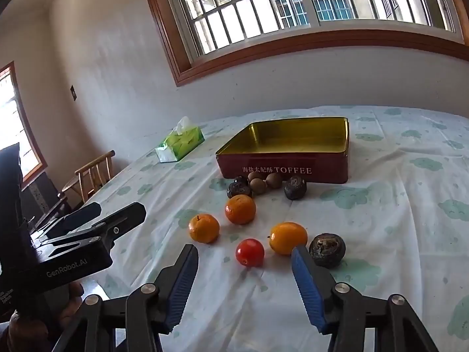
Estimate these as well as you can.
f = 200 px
The real width of the red tomato is roughly 3 centimetres.
The breadth of the small orange @ [240, 208] is about 4 centimetres.
Looking through the camera, the green tissue pack is about 57 centimetres away.
